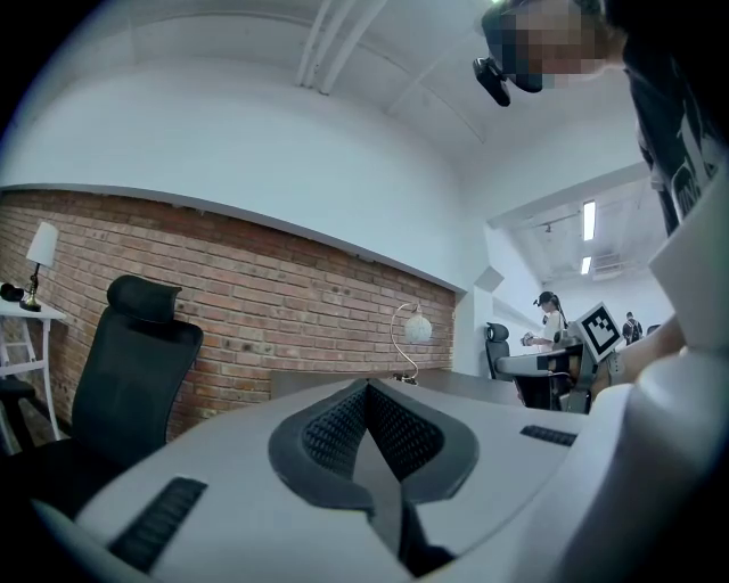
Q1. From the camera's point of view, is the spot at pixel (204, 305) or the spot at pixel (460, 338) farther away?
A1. the spot at pixel (460, 338)

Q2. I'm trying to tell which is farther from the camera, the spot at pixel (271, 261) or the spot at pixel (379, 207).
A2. the spot at pixel (379, 207)

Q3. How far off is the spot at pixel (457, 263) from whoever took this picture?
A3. roughly 1.375 metres

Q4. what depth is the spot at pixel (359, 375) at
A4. roughly 0.877 metres

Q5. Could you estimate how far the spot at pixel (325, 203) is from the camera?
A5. roughly 0.837 metres

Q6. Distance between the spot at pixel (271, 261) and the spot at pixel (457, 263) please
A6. roughly 1.400 metres

